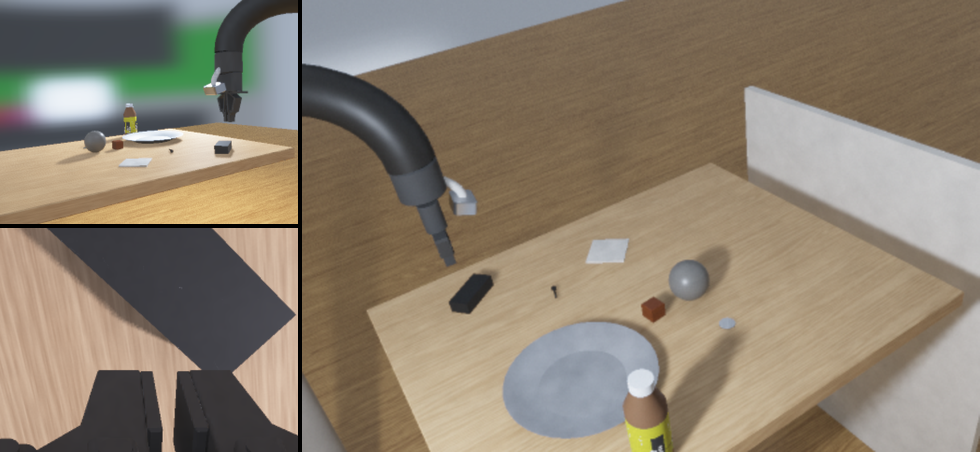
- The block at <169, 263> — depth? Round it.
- 5 inches
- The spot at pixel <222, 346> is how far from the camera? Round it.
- 6 inches
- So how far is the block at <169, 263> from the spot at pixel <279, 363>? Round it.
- 3 inches
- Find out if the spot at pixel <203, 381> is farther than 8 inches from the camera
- no
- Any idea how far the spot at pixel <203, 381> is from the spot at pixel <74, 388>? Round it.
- 4 inches
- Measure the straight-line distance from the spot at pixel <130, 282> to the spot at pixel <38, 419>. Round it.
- 3 inches
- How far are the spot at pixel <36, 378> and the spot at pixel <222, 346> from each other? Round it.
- 3 inches
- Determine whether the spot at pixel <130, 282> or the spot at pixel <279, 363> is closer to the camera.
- the spot at pixel <130, 282>
